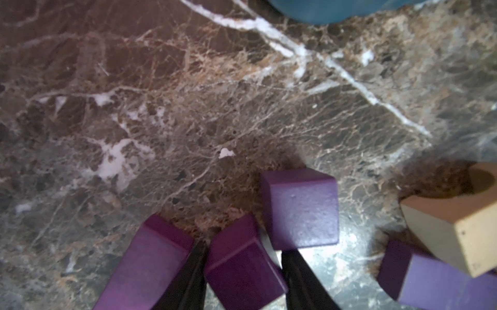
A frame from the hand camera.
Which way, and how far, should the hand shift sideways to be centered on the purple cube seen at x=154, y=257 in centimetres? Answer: left by 4.6
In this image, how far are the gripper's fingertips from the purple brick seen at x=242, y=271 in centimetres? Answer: 1.9
